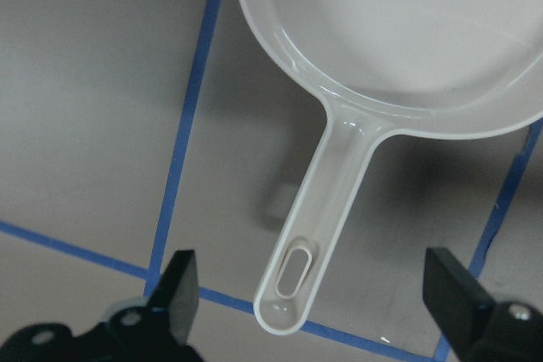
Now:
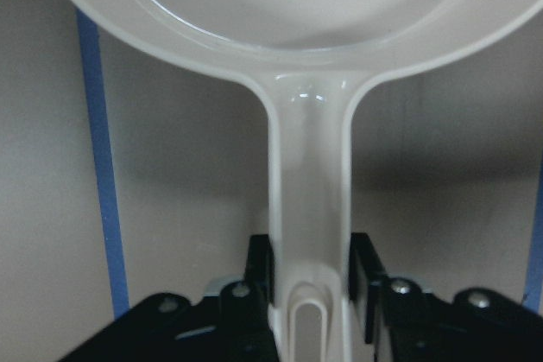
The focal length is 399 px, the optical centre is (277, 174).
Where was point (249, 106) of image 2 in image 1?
[310, 127]
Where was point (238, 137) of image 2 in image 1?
[296, 146]
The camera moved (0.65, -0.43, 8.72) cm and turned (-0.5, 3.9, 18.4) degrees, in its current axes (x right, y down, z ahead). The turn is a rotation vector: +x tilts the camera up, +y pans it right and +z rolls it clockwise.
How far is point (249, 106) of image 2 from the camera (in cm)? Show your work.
Match in image 1: (310, 127)
Lens distortion: small
Corrected for the turn = (310, 127) rotated by (0.5, -3.9, -18.4) degrees = (266, 120)
Parallax in x = 266 - 249 = 17 px
Pixels from centre = 266 - 277 = -11 px
Depth = (focal length · move right - pixels from centre · move ahead) / parallax = (399 · 0.65 - (-11) · 8.72) / 17 = (259.35 - (-95.92)) / 17 = 355.27 / 17 = 20.9 cm
